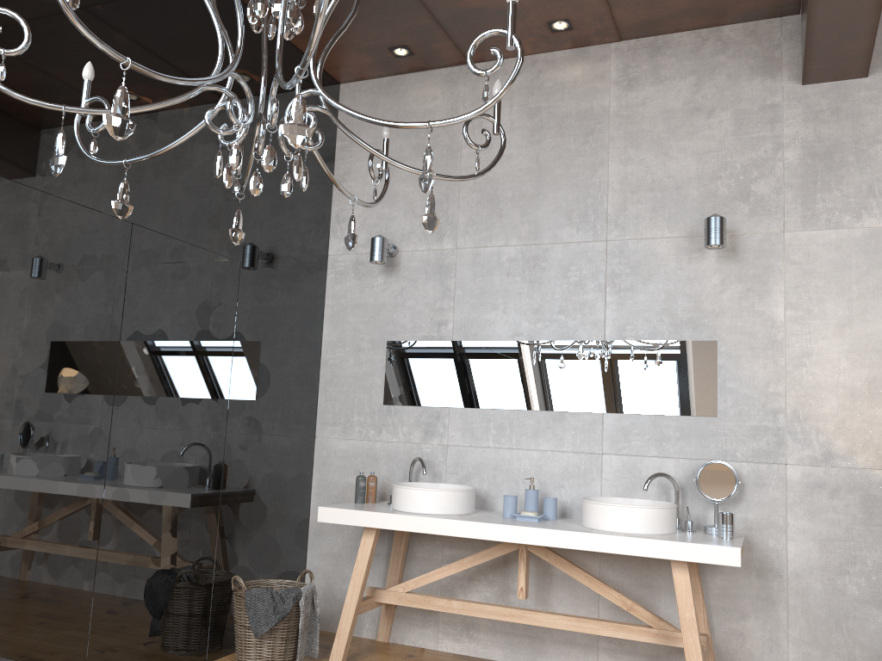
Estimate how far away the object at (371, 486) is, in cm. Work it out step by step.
Opposite edges: (372, 472), (370, 503)
Physical size ≈ 17.4 cm
Size in pixels = √((372 − 370)² + (503 − 472)²) = 31 px
Focal length ≈ 760 px
Distance from the camera = focal length × physical size ÷ size in pixels = 760 × 17.4 ÷ 31 = 426.6 cm
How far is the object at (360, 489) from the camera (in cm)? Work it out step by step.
Opposite edges: (361, 471), (360, 503)
Physical size ≈ 17.4 cm
Size in pixels = √((361 − 360)² + (503 − 471)²) = 32 px
Distance from the camera = focal length × physical size ÷ size in pixels = 760 × 17.4 ÷ 32 = 413.2 cm
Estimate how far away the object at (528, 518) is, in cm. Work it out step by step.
Opposite edges: (514, 517), (547, 518)
Physical size ≈ 16.3 cm
Size in pixels = √((547 − 514)² + (518 − 517)²) = 33 px
Distance from the camera = focal length × physical size ÷ size in pixels = 760 × 16.3 ÷ 33 = 375.4 cm
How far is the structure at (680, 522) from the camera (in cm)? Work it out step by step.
Opposite edges: (649, 476), (694, 530)
Physical size ≈ 33.5 cm
Size in pixels = √((694 − 649)² + (530 − 476)²) = 70 px
Distance from the camera = focal length × physical size ÷ size in pixels = 760 × 33.5 ÷ 70 = 363.7 cm
